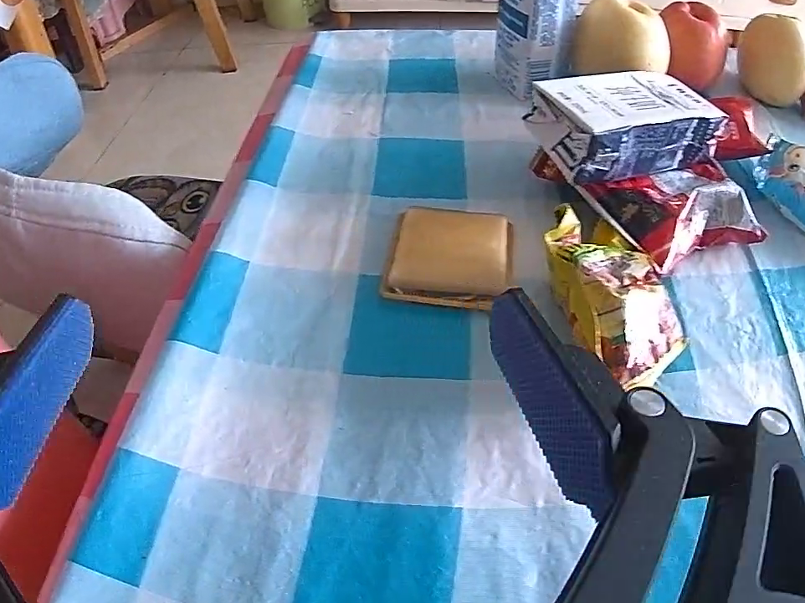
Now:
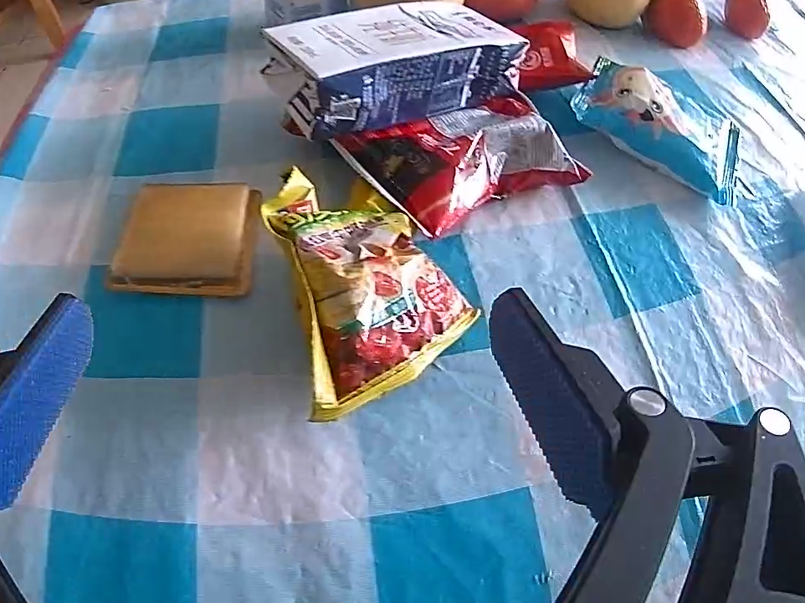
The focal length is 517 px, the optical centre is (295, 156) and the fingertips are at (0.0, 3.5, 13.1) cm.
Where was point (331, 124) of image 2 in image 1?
[591, 172]
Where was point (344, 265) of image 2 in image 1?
[615, 288]
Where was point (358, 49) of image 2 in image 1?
[614, 111]
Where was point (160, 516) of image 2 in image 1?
[430, 501]
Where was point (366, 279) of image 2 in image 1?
[630, 301]
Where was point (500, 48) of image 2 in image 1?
[709, 120]
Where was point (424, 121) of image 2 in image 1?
[647, 177]
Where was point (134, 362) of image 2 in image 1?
[406, 364]
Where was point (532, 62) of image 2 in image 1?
[724, 134]
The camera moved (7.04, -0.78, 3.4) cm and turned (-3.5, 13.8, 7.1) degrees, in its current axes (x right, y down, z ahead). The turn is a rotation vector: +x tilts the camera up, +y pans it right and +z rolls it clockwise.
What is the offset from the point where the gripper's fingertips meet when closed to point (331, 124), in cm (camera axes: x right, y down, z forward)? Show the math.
Match in image 1: (591, 172)
Lens distortion: too large to triangulate
Estimated depth ~ 21.4 cm
Right of the camera = (x - centre x) * depth / focal length = (331 - 295) * 21.4 / 517 = 1.5 cm
Down from the camera = (y - centre y) * depth / focal length = (124 - 156) * 21.4 / 517 = -1.3 cm
Offset = (right, down, depth) - fingertips = (1.5, -1.3, 21.4) - (0.0, 3.5, 13.1) = (1.5, -4.8, 8.3) cm
Between the fingers? no
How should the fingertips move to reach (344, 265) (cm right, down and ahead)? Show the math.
Match in image 1: (615, 288)
Lens distortion: too large to triangulate
Estimated depth ~ 16.4 cm
Right of the camera = (x - centre x) * depth / focal length = (344 - 295) * 16.4 / 517 = 1.6 cm
Down from the camera = (y - centre y) * depth / focal length = (265 - 156) * 16.4 / 517 = 3.5 cm
Offset = (right, down, depth) - fingertips = (1.6, 3.5, 16.4) - (0.0, 3.5, 13.1) = (1.6, 0.0, 3.3) cm
Between the fingers? no
